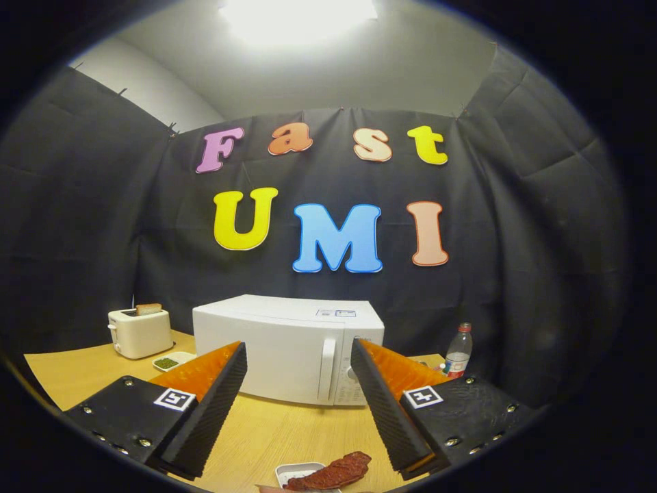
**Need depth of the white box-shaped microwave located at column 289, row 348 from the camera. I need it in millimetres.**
It's roughly 370 millimetres from the lens.

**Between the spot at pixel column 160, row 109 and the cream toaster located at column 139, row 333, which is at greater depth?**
The spot at pixel column 160, row 109 is the farther one.

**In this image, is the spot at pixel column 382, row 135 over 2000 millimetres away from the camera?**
nope

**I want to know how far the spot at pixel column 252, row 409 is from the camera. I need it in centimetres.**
33.0 centimetres.

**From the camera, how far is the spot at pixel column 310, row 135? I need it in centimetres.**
The spot at pixel column 310, row 135 sits about 98.6 centimetres away.

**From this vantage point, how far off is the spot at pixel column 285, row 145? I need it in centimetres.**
Maybe 98.1 centimetres.

